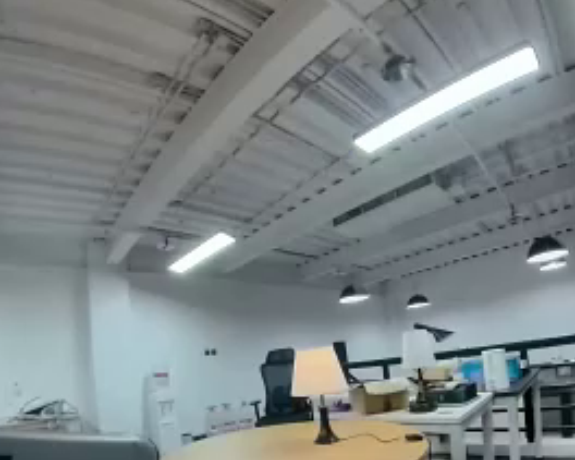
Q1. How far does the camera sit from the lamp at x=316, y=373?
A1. 1.061 m

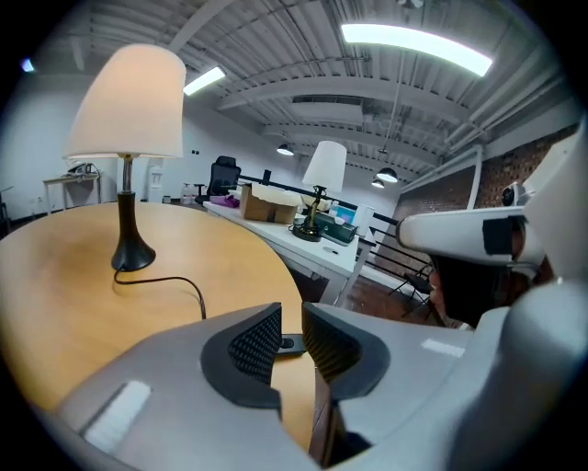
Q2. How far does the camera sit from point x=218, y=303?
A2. 0.189 m

